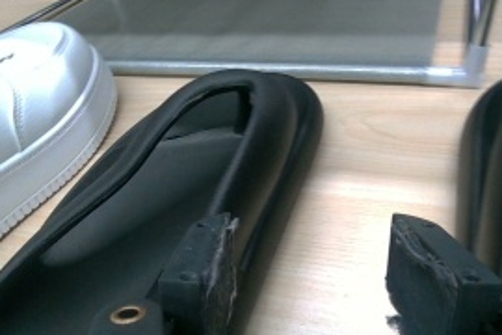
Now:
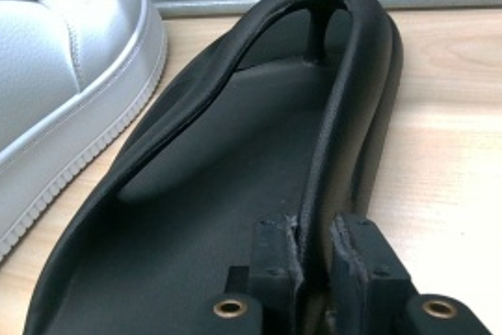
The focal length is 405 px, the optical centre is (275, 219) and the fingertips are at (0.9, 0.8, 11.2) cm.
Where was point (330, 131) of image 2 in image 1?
[224, 194]
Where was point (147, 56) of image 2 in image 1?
[93, 116]
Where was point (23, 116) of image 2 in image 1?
out of view
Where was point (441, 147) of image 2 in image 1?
[342, 214]
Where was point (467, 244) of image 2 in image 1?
[349, 305]
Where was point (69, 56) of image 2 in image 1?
[12, 119]
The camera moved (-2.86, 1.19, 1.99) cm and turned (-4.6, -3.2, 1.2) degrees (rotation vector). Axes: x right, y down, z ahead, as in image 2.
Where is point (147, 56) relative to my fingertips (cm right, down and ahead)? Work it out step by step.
Match in image 1: (93, 116)
Lens distortion: small
Corrected for the turn = (93, 116) rotated by (4.6, 3.2, -1.2) degrees = (113, 87)
Shift in x = 113 − 147 = -34 px
Pixels from centre = 113 − 275 = -162 px
Depth = (focal length × move right − pixels from centre × move ahead) / shift = (405 × (-2.86) − (-162) × 1.99) / (-34) = (-1158.3 − (-322.38)) / (-34) = -835.92 / (-34) = 24.6 cm
Right of the camera = (x − centre x) × depth / focal length = (147 − 275) × 24.6 / 405 = -7.8 cm
Down from the camera = (y − centre y) × depth / focal length = (56 − 219) × 24.6 / 405 = -9.9 cm
Offset = (right, down, depth) − fingertips = (-7.8, -9.9, 24.6) − (0.9, 0.8, 11.2) = (-8.7, -10.7, 13.4) cm
Between the fingers? no
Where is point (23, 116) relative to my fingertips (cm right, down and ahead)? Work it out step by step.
Match in image 1: out of view, so can't triangulate
Depth by eye ≈ 17.6 cm
Right of the camera ≈ -11.1 cm
Down from the camera ≈ -4.5 cm
Offset = (right, down, depth) − fingertips = (-11.1, -4.5, 17.6) − (0.9, 0.8, 11.2) = (-12.0, -5.3, 6.4) cm
Between the fingers? no
